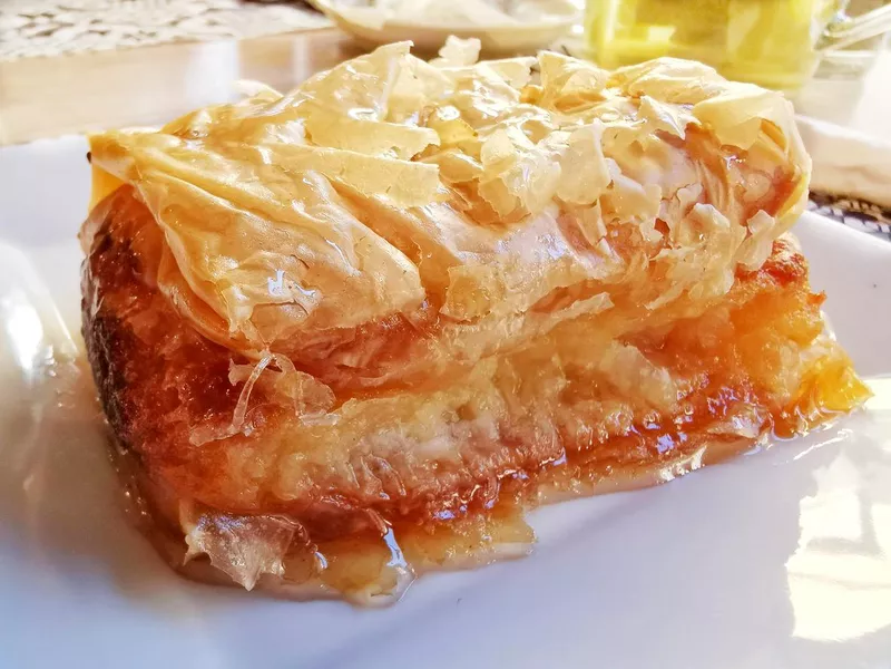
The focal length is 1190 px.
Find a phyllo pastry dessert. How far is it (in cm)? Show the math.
Location: (443, 309)
Endpoints: (92, 370), (794, 242)
Span in the image = sqrt((794 - 92)**2 + (370 - 242)**2) = 714 px
True span ~ 9.0 cm
Distance from the camera = focal length * true span / span in the image = 1190 * 9.0 / 714 = 15.0 cm
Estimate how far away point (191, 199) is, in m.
0.139
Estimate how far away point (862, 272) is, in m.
0.191
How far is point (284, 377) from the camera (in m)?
0.136
